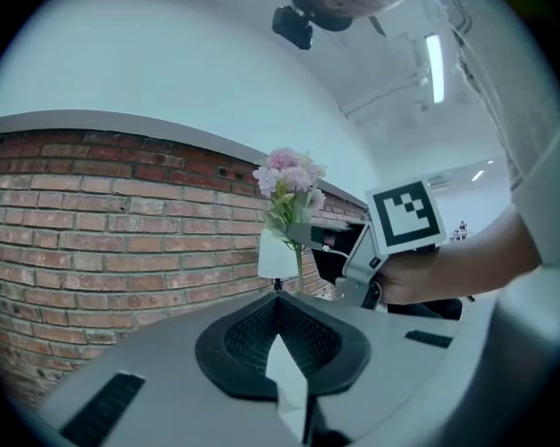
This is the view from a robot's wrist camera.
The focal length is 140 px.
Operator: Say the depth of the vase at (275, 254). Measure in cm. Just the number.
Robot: 48.8
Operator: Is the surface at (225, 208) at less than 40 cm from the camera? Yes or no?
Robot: No.
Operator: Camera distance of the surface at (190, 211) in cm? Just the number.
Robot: 44.7
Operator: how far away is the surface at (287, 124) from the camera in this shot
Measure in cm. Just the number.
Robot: 66.3
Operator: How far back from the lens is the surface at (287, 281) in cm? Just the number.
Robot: 69.2
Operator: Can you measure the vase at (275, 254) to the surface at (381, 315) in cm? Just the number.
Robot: 43.3
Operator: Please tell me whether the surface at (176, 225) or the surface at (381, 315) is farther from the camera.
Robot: surface at (176, 225)
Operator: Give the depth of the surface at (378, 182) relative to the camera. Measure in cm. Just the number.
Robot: 235.9
